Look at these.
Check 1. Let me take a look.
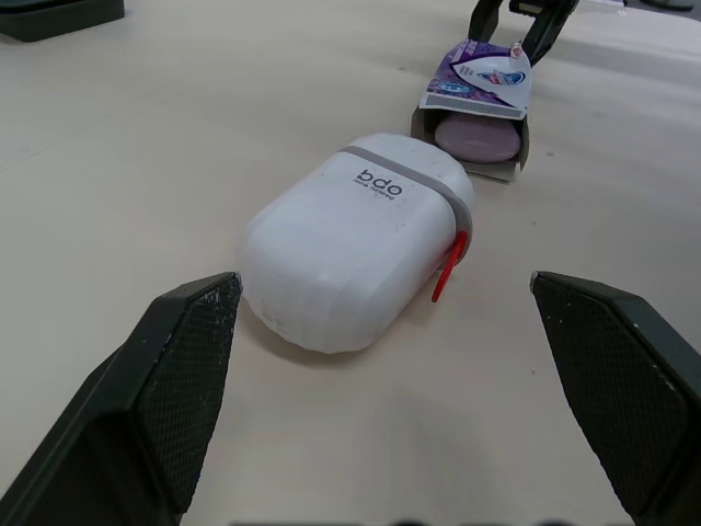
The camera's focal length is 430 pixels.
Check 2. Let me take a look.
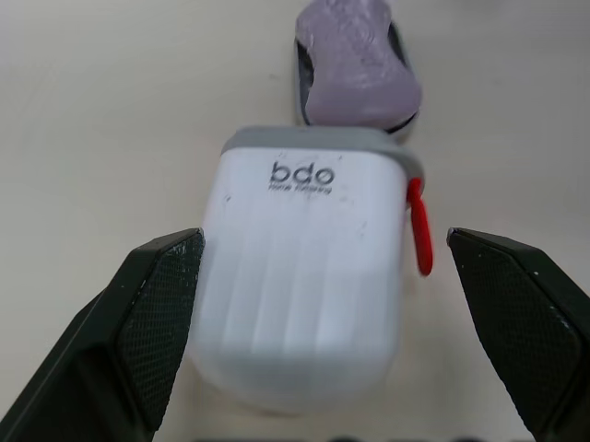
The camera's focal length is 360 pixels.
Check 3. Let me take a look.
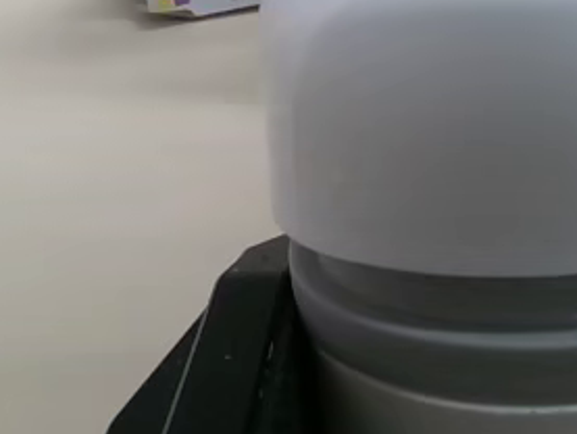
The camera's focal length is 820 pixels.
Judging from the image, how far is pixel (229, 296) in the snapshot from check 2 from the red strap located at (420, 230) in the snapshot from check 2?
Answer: roughly 2.3 inches
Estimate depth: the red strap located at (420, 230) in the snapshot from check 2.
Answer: roughly 4.1 inches
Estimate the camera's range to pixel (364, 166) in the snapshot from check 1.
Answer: roughly 6.4 inches
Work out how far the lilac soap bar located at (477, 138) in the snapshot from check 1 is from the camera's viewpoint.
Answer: roughly 8.8 inches
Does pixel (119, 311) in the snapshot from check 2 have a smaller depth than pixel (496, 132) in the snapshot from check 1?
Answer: yep
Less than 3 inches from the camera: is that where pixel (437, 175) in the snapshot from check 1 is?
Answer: nope
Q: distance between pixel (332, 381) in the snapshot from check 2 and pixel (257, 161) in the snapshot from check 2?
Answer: roughly 2.4 inches
